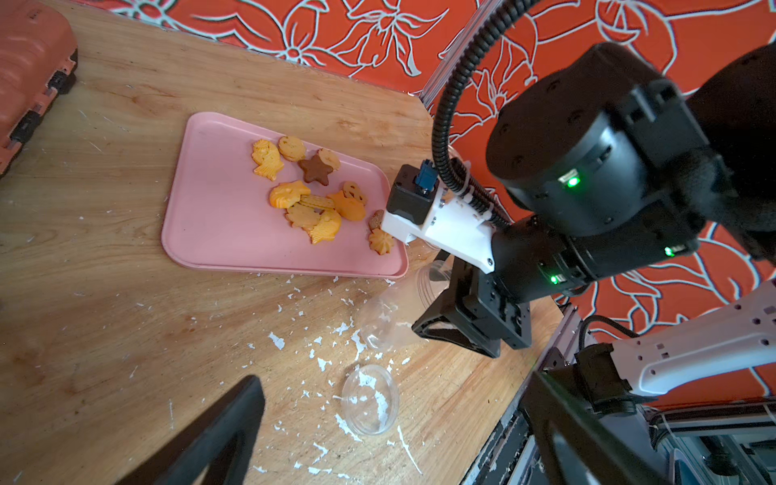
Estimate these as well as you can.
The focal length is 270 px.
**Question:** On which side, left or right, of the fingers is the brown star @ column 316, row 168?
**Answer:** left

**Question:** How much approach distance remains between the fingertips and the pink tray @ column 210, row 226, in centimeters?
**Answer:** 21.3 centimeters

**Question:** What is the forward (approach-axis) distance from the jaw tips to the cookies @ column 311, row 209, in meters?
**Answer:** 0.289 meters

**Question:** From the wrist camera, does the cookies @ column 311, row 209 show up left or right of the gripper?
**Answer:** left

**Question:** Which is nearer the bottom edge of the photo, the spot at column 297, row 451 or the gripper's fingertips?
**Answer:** the spot at column 297, row 451

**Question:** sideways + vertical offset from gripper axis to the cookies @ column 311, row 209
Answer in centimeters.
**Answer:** left: 11.3 centimeters and down: 5.3 centimeters

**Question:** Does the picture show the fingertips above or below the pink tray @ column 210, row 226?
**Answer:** below

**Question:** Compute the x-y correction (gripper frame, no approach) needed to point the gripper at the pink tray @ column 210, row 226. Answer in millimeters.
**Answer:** left: 205 millimeters and down: 42 millimeters

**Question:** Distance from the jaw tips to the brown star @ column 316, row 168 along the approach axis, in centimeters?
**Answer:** 35.6 centimeters

